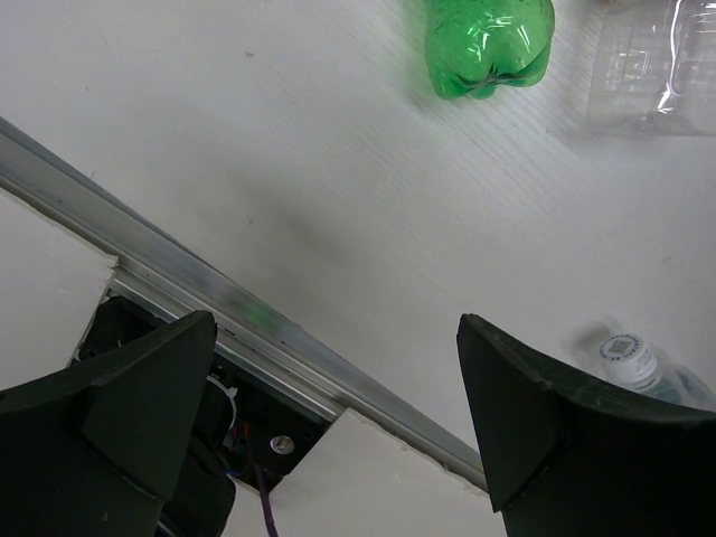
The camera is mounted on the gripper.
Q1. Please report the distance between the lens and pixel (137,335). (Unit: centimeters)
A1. 33.4cm

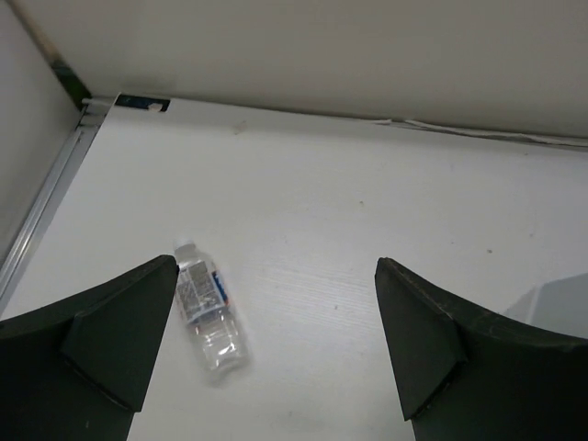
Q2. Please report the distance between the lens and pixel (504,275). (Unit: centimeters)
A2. 52.7cm

